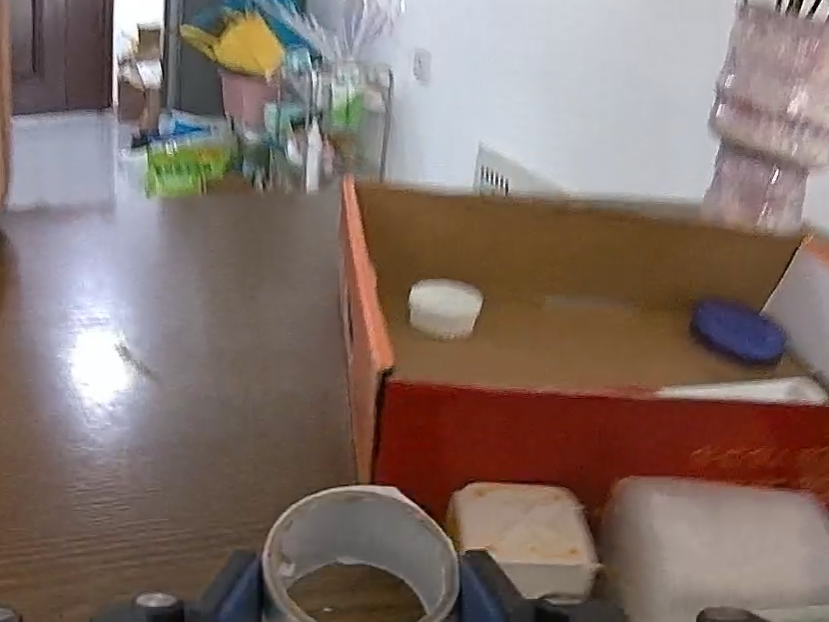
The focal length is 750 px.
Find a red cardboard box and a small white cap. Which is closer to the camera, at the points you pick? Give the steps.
Red cardboard box: pixel (669, 450), depth: about 25.7 cm
Small white cap: pixel (446, 308), depth: about 41.7 cm
Depths: 25.7 < 41.7
Answer: red cardboard box
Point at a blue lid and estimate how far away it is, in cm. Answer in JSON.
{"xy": [736, 330], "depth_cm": 44.0}
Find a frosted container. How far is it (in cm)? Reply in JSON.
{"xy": [719, 550], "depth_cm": 22.3}
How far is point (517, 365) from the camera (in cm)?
39.9
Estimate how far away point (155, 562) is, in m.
0.253
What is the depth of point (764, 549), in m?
0.226
